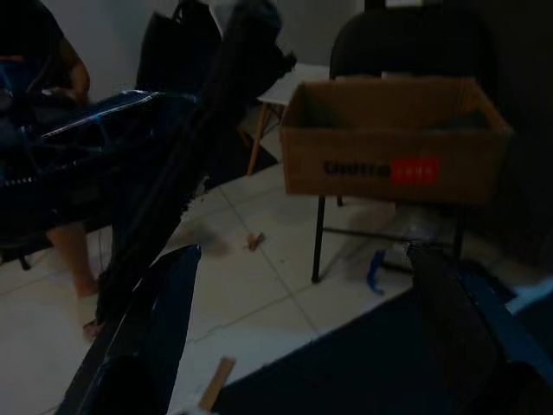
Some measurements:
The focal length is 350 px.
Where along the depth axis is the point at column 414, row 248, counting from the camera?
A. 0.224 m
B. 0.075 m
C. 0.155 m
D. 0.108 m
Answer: D
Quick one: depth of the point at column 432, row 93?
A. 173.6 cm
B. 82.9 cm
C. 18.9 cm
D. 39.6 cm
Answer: B
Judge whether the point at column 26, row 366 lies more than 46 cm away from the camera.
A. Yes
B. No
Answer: A
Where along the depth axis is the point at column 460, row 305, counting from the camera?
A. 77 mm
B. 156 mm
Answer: A
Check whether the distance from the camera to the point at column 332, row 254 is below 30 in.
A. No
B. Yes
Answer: A
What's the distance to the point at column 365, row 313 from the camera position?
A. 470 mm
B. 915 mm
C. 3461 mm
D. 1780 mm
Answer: B
